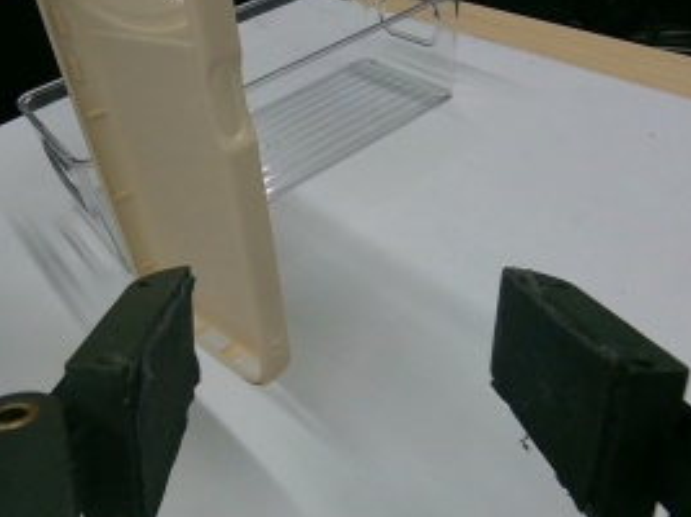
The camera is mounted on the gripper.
> Say the depth of the point at 503,438.
8.4 inches.
> Along the viewing direction, how far away is the point at 19,169?
14.8 inches.
> Of the two, the point at 674,50 and the point at 11,425, which one is farther back?
The point at 674,50.
> Is the gap between the camera and the point at 109,345 smaller than 3.7 inches? (Y/N)
Y.
